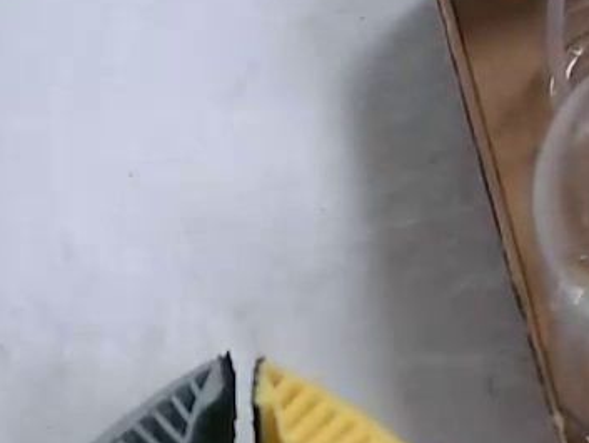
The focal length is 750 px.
the point at (379, 152) distance to camera - 20 cm.
range the point at (102, 388) to the point at (421, 87) - 12 cm.
which farther the point at (99, 244) or the point at (528, 168) - The point at (99, 244).
the point at (421, 87) depth from viewpoint - 21 cm.
